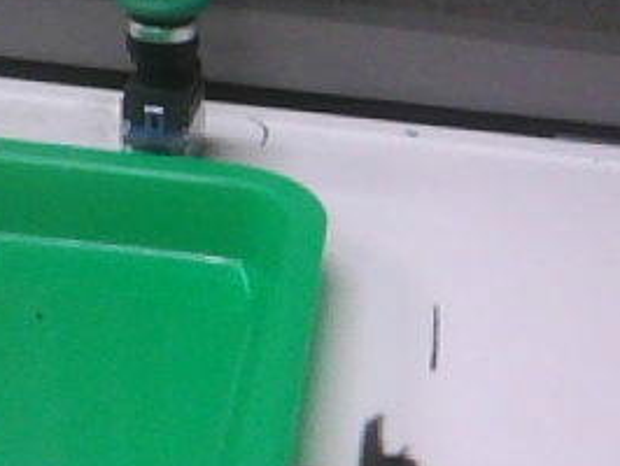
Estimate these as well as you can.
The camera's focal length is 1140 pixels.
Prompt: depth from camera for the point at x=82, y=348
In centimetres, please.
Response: 38.1 centimetres

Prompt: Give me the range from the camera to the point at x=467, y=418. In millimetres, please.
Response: 368 millimetres

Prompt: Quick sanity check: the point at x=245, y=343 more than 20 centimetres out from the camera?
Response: yes

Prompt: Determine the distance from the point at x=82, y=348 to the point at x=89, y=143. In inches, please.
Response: 6.0 inches

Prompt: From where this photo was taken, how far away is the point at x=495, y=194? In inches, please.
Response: 19.5 inches

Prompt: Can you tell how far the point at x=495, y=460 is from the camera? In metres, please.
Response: 0.352 metres

